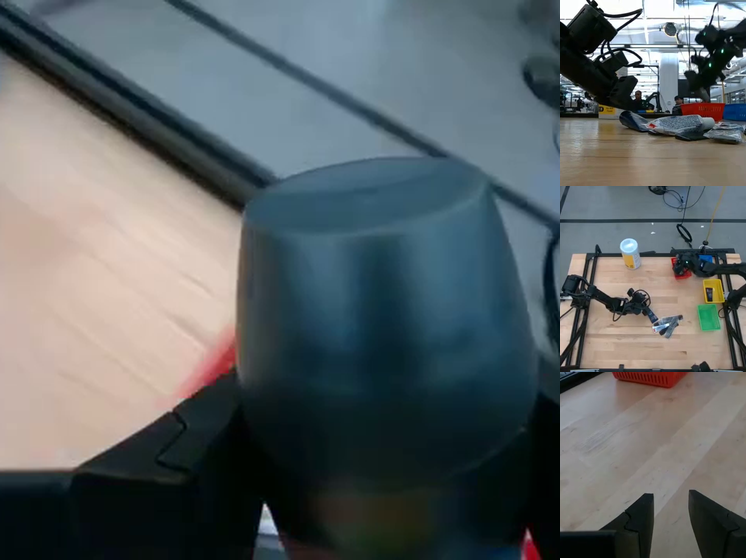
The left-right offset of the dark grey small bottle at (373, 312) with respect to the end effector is 5 mm left.
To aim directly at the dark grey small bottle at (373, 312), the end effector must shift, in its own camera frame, up.
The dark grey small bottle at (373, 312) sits 67 mm from the camera.
